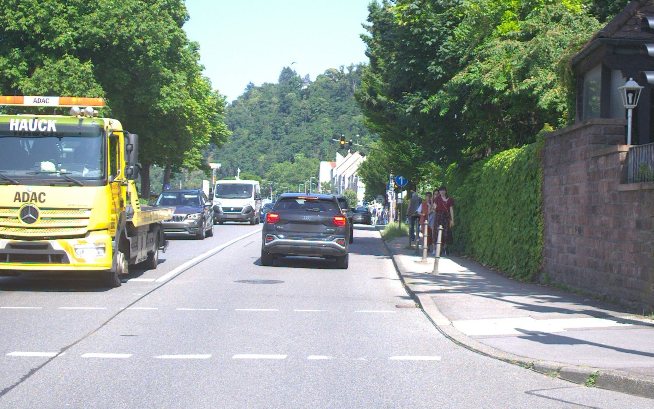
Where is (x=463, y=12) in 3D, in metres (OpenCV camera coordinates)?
(3.19, -4.44, 28.74)

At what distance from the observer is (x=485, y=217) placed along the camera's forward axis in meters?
28.5

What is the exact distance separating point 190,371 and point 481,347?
292 cm

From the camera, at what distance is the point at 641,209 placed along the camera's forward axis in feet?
48.8

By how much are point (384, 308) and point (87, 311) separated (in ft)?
12.7

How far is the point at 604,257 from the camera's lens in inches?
660

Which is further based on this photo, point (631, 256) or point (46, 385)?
point (631, 256)

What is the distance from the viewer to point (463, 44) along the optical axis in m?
28.6

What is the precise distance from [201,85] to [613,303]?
54095 mm

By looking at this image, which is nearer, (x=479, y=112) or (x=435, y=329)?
(x=435, y=329)

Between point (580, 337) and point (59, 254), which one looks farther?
point (59, 254)

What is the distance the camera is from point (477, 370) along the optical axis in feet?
33.5

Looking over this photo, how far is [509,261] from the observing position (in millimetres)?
24658

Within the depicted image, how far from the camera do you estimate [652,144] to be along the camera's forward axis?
56.3 ft

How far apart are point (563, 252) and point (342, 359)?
30.6ft

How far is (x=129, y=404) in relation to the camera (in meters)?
8.57

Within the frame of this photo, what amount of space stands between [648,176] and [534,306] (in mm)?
2163

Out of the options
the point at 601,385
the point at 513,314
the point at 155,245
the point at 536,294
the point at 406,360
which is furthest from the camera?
the point at 155,245

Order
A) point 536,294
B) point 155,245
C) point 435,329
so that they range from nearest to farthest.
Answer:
point 435,329 → point 536,294 → point 155,245

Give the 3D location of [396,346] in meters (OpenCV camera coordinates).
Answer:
(0.67, 1.36, 11.88)

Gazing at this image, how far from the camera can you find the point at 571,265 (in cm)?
1893

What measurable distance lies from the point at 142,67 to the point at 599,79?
48.5m

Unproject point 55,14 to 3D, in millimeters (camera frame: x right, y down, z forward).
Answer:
(-13038, -9093, 59346)
